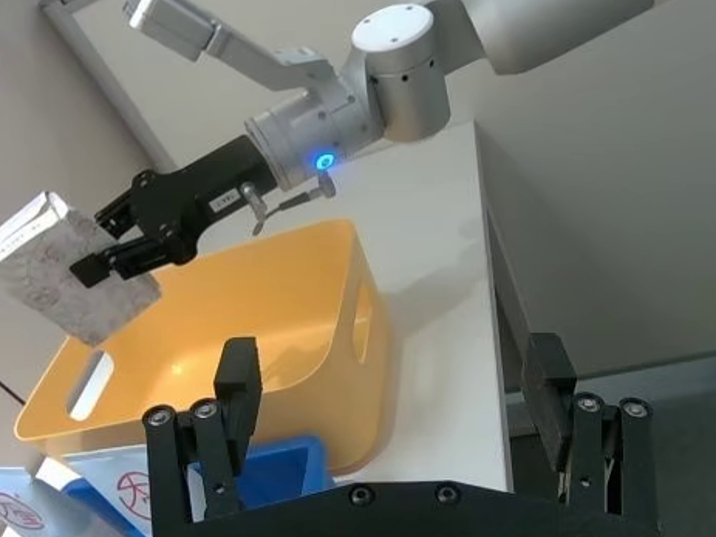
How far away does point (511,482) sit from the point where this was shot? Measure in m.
0.468 meters
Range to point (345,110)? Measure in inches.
16.3 inches
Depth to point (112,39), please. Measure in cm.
88.5 centimeters
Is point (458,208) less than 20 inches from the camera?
no
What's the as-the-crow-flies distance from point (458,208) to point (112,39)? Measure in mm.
551 millimeters
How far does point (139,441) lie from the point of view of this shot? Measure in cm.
43.7 centimeters
